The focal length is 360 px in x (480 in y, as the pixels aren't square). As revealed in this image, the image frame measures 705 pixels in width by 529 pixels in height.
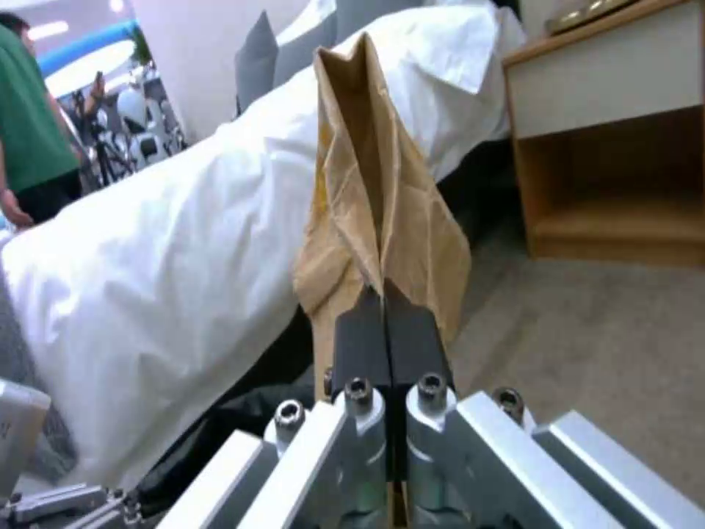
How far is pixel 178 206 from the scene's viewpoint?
1.701 feet

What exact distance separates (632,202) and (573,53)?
368mm

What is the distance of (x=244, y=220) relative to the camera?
561mm

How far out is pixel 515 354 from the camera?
80.6cm

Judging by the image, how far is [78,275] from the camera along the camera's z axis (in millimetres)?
444

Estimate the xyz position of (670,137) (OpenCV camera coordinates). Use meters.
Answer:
(0.832, -0.244, 0.936)

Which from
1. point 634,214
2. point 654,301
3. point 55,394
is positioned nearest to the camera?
point 55,394

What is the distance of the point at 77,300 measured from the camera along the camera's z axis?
1.438 ft

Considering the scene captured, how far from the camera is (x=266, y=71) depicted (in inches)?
64.59

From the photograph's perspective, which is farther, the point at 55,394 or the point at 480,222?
the point at 480,222

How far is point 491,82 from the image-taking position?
33.07 inches

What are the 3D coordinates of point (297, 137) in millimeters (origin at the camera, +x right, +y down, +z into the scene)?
(-97, -164, 633)

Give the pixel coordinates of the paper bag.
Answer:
[382, 213]

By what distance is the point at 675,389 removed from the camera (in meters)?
0.61

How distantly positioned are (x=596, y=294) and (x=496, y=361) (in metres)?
0.28

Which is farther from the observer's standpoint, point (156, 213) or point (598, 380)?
point (598, 380)

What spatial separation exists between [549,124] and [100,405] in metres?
0.99

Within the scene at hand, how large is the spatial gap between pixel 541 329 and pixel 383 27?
654 mm
